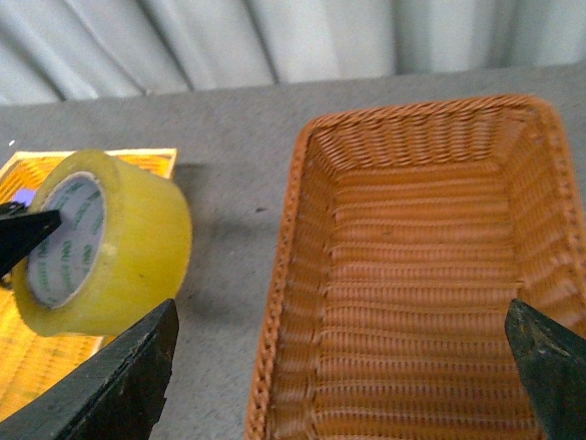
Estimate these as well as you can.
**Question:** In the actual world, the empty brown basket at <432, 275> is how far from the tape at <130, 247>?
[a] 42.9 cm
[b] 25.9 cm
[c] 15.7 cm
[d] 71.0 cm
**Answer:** b

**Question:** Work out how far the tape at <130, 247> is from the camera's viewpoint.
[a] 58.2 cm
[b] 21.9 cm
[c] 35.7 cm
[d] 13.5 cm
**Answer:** b

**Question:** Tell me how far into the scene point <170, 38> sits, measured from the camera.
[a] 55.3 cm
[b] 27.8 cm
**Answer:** a

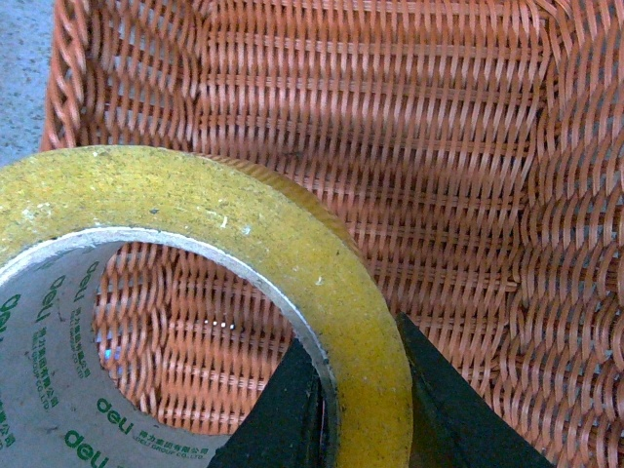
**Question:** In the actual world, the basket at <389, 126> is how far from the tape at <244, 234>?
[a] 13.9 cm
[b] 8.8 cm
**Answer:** a

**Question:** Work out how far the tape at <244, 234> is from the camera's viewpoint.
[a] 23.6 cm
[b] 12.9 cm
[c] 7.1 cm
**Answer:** c

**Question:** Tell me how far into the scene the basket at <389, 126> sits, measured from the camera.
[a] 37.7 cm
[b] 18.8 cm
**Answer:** b

